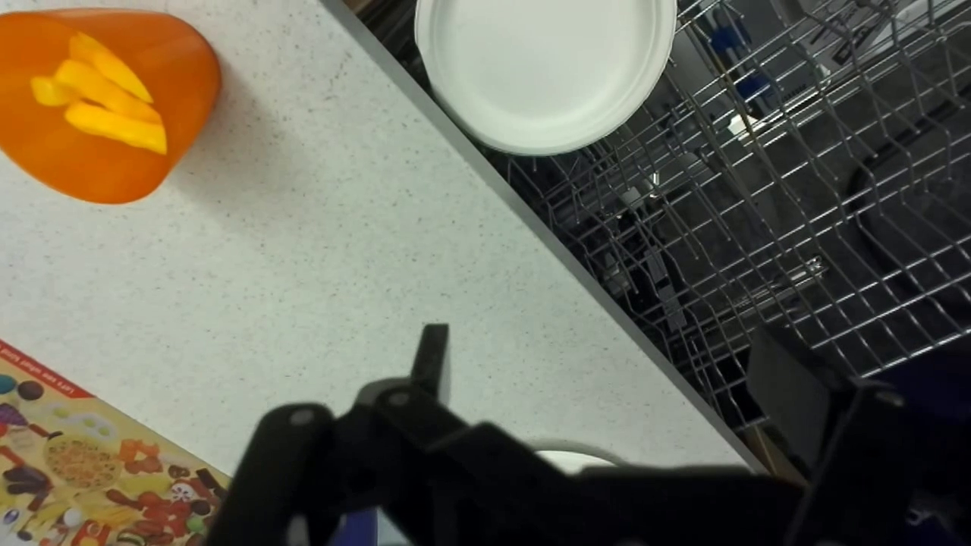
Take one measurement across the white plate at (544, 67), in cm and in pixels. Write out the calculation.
Real size ≈ 12.3 cm
Opposite edges: (429, 77), (658, 77)
Size in the image = 658 - 429 = 229 px
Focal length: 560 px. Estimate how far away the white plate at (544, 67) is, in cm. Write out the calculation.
Depth = focal length × real size / size in the image = 560 × 12.3 / 229 = 30.1 cm
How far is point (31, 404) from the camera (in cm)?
40.8
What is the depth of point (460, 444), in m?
0.094
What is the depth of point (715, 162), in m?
0.625
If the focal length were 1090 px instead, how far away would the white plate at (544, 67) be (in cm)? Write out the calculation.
Depth = focal length × real size / size in the image = 1090 × 12.3 / 229 = 58.5 cm
